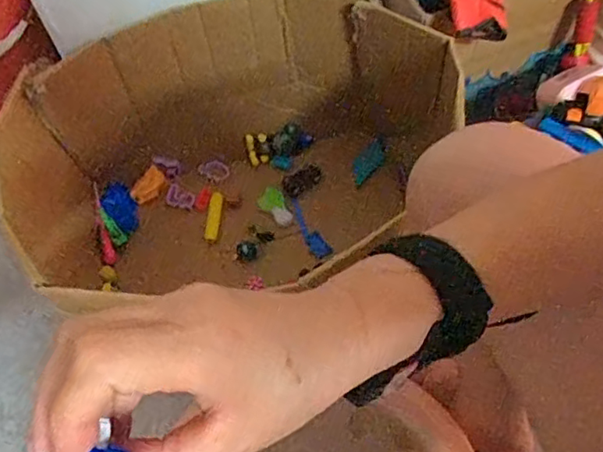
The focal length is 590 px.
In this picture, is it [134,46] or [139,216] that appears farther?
[139,216]

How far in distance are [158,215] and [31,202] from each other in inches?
8.47

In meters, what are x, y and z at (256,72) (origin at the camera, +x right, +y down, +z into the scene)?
(-0.068, -0.233, 0.893)

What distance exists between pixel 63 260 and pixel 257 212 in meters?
0.296

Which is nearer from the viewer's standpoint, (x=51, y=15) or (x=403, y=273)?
(x=403, y=273)

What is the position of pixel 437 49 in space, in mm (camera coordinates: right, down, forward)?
(176, -229, 761)

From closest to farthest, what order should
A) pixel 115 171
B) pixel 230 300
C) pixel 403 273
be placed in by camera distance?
pixel 230 300, pixel 403 273, pixel 115 171

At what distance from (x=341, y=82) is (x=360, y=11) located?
142mm

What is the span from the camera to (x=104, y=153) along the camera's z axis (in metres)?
0.903

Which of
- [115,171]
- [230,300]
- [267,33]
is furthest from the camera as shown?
[115,171]

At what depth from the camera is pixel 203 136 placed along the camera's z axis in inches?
37.81

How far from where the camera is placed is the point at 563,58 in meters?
0.946

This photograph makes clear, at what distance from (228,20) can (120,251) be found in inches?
15.03

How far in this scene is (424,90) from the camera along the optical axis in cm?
84.2

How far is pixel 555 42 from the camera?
3.037 ft

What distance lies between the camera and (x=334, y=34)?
0.810 meters

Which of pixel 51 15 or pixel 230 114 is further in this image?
pixel 230 114

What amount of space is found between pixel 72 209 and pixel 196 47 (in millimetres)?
292

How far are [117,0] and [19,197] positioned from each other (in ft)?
0.934

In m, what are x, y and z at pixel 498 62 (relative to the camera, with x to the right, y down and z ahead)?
(0.323, -0.268, 0.960)

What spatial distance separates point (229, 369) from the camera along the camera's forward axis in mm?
205

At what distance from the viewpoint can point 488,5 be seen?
780 mm

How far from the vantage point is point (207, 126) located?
3.104ft
